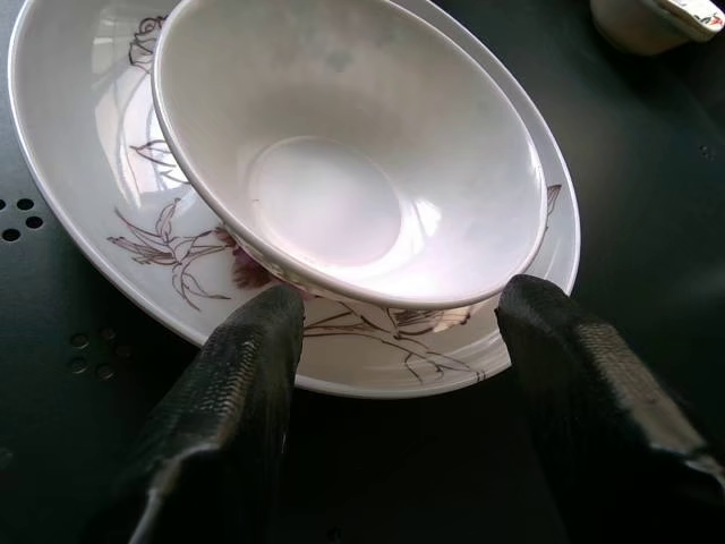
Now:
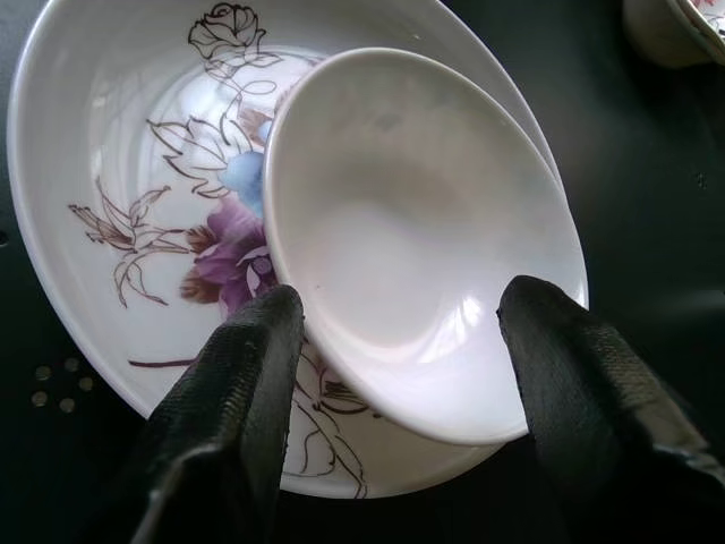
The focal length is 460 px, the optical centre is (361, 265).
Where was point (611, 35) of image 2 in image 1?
[586, 34]
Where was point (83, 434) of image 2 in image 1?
[123, 400]
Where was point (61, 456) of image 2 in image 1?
[103, 422]
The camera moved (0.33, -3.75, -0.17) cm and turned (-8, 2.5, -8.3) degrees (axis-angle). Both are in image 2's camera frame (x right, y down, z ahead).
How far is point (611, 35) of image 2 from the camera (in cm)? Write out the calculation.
Match in image 1: (586, 34)
Lens distortion: small
Without the rotation = (586, 34) rotated by (8, -2.5, 8.3) degrees = (615, -9)
Shift in y = -9 - 35 = -44 px
Pixels from centre = -9 - 265 = -274 px
Depth = (focal length * move down - pixels from centre * move ahead) / shift = (460 * (-3.75) - (-274) * (-0.17)) / (-44) = (-1725 - 46.58) / (-44) = -1771.58 / (-44) = 40.3 cm
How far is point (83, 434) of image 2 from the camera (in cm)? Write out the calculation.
Match in image 1: (123, 400)
Lens distortion: small
Without the rotation = (123, 400) rotated by (8, -2.5, 8.3) degrees = (91, 298)
Shift in y = 298 - 434 = -136 px
Pixels from centre = 298 - 265 = 33 px
Depth = (focal length * move down - pixels from centre * move ahead) / shift = (460 * (-3.75) - 33 * (-0.17)) / (-136) = (-1725 - (-5.61)) / (-136) = -1719.39 / (-136) = 12.6 cm
